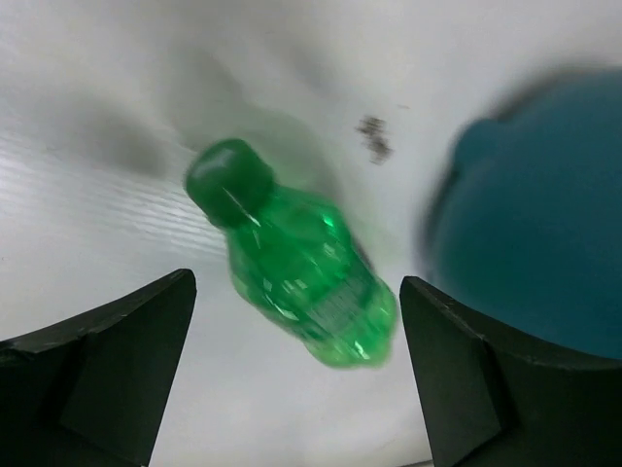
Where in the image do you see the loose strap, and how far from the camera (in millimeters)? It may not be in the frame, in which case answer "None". None
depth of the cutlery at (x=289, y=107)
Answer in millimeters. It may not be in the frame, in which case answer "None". None
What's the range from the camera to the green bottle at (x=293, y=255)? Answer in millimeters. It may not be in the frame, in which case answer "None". 152
